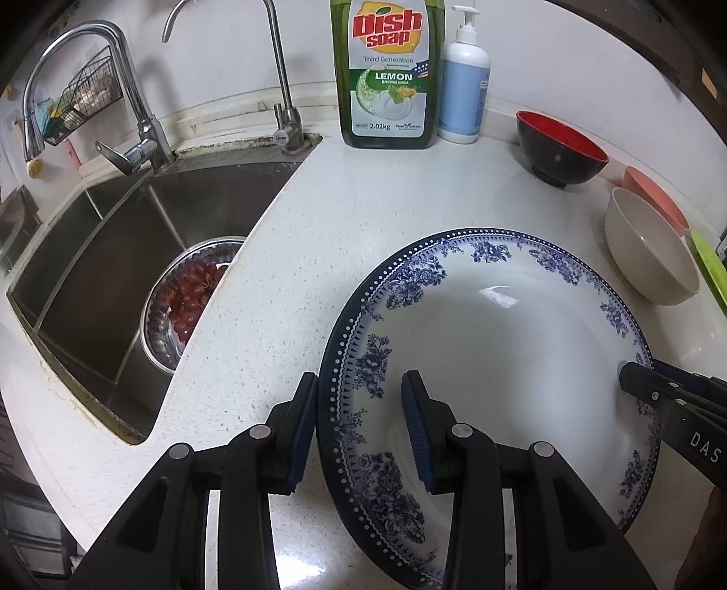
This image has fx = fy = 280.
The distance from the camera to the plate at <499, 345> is 142 mm.
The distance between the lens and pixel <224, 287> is 178 mm.
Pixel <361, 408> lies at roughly 114 mm from the camera.
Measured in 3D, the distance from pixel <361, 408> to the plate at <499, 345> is 86 mm.
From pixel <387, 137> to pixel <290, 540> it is 345 mm.
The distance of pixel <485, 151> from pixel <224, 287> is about 329 mm.
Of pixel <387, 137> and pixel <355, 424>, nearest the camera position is pixel <355, 424>.
